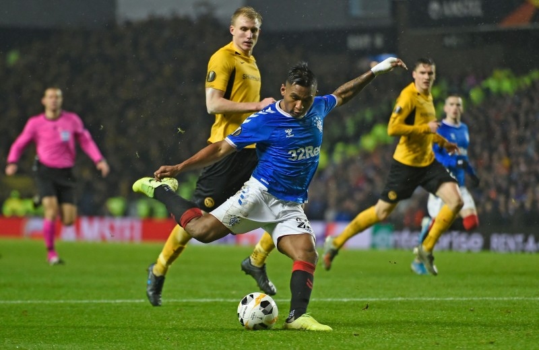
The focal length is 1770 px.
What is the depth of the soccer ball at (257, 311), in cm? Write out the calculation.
Edges: (237, 311), (278, 311)
True size: about 26.1 cm
Size in pixels = 278 - 237 = 41 px
Distance from the camera = focal length * true size / size in pixels = 1770 * 26.1 / 41 = 1126.8 cm
